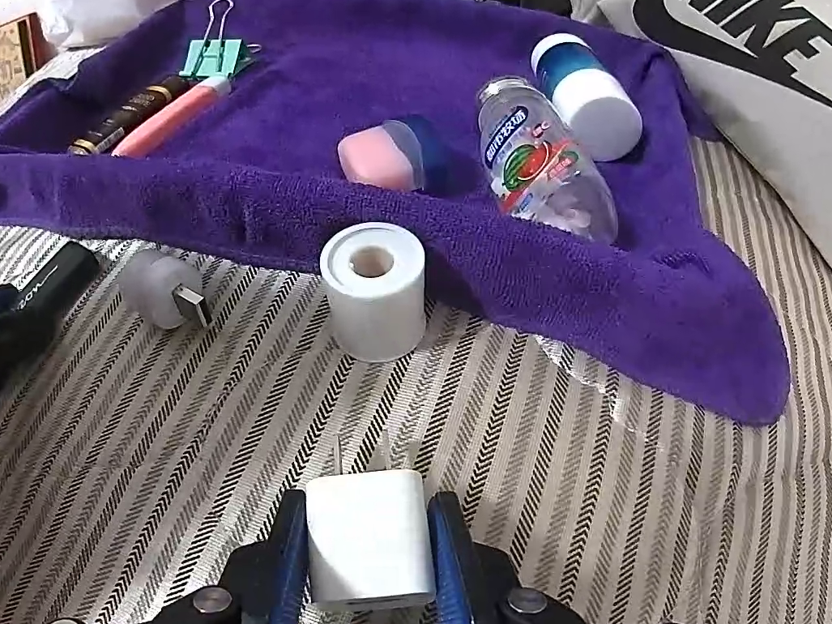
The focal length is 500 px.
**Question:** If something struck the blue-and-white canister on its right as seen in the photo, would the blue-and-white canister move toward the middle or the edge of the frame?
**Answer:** the middle

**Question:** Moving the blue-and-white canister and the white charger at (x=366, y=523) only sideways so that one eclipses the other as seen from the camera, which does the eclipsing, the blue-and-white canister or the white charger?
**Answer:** the white charger

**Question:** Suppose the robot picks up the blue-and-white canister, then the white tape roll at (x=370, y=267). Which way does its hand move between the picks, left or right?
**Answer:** left

